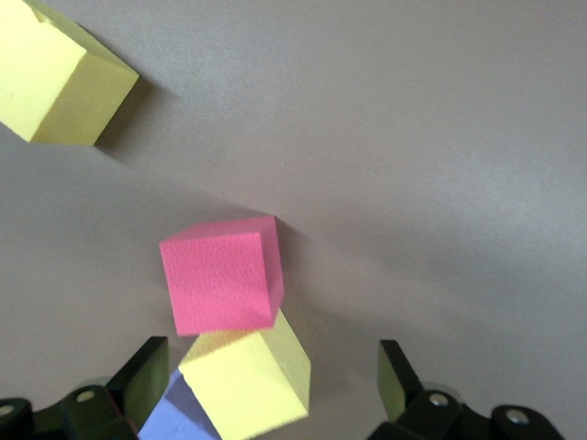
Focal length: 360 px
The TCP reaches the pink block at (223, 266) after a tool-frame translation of 32 millimetres left, 34 millimetres up and 45 millimetres forward.
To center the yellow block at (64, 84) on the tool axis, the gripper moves 118 millimetres left and 136 millimetres up.
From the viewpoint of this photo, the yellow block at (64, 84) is 194 millimetres away.
